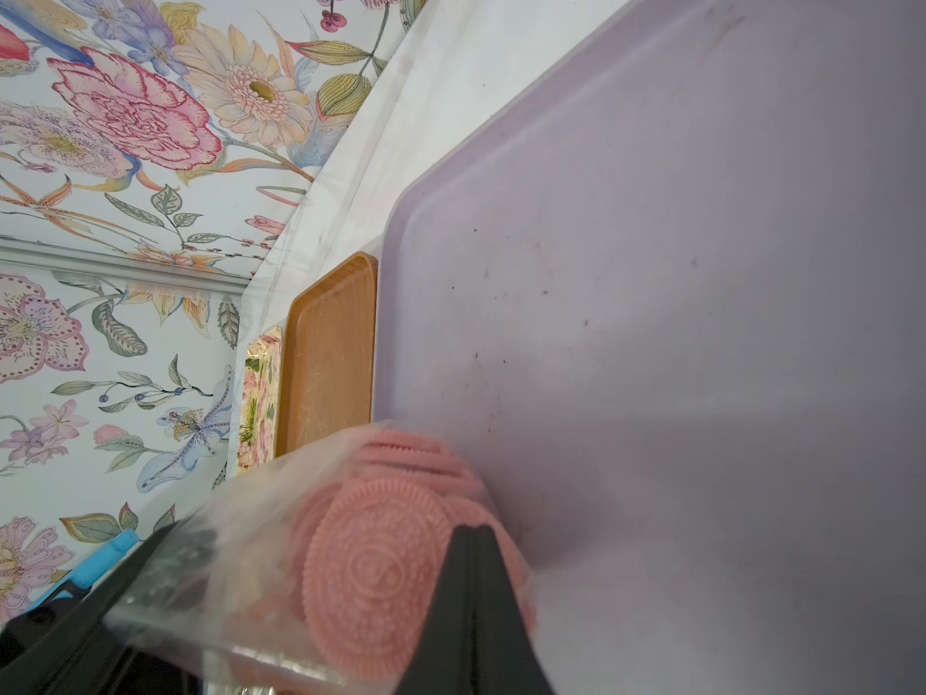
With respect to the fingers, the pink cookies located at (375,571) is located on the left.
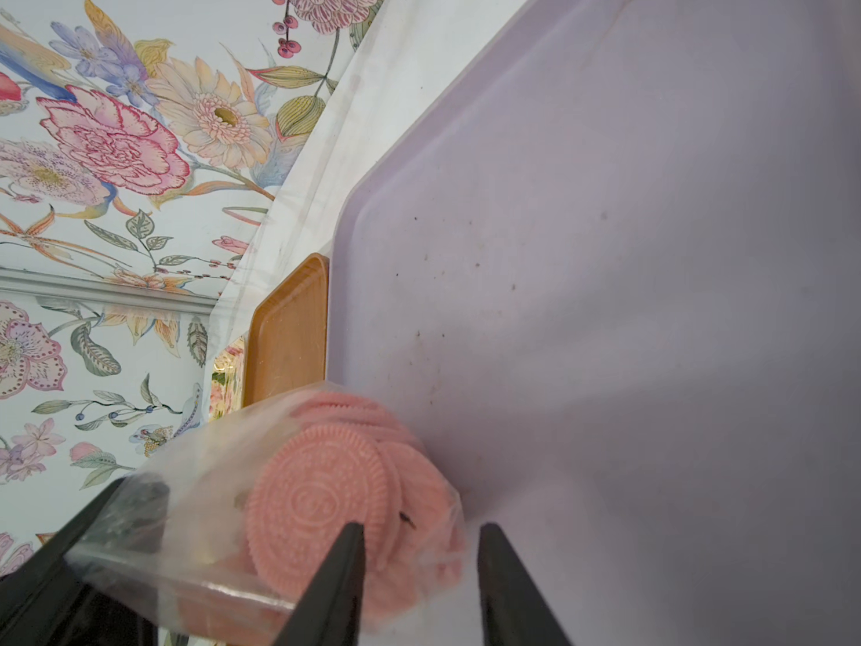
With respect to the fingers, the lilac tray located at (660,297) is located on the right.
